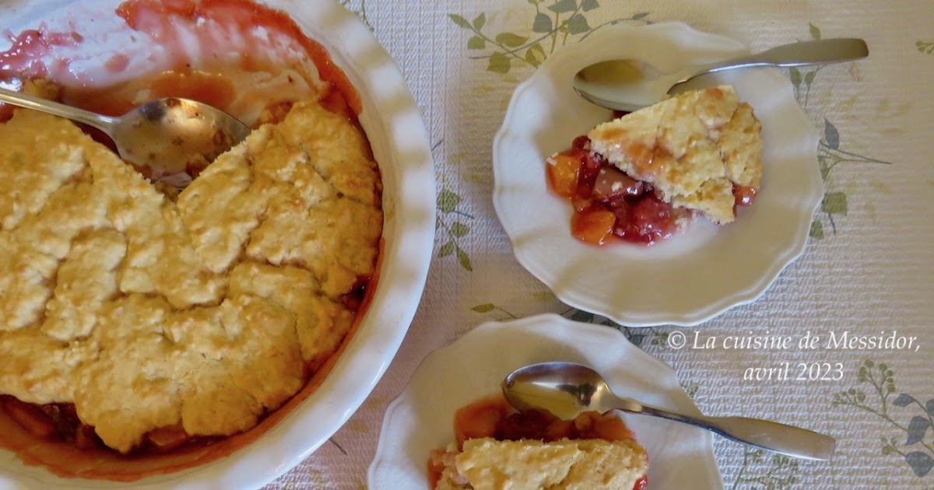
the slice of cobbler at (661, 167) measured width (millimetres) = 67
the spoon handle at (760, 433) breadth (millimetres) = 13
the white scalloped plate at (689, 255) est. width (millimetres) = 173
